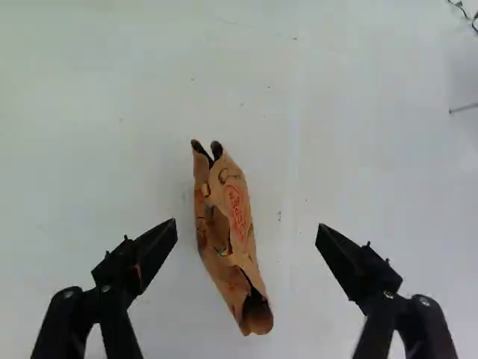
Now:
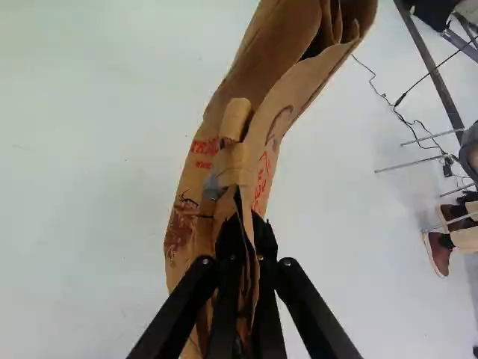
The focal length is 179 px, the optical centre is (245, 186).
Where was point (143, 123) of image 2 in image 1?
[136, 66]
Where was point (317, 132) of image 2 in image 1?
[372, 59]
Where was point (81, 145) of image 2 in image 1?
[64, 104]
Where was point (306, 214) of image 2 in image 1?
[358, 174]
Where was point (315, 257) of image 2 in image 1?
[369, 228]
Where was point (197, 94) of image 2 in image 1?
[201, 17]
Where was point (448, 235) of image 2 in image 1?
out of view
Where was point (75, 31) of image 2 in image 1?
out of view
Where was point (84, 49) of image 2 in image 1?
out of view
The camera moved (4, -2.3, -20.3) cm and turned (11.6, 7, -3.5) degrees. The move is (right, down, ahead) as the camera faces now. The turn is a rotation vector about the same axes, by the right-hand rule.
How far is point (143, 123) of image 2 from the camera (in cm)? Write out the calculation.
Match in image 1: (136, 66)
Lens distortion: small
Without the rotation = (136, 66) rotated by (-11.6, -7, 3.5) degrees = (125, 99)
Disparity in y = 99 - 123 = -24 px
Pixels from centre = 99 - 186 = -87 px
Depth = (focal length * move down - pixels from centre * move ahead) / disparity = (179 * (-2.3) - (-87) * (-20.3)) / (-24) = (-411.7 - 1766.1) / (-24) = -2177.8 / (-24) = 90.7 cm
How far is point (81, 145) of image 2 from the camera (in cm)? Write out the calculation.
Match in image 1: (64, 104)
Lens distortion: too large to triangulate
Estimated depth ≈ 78.2 cm
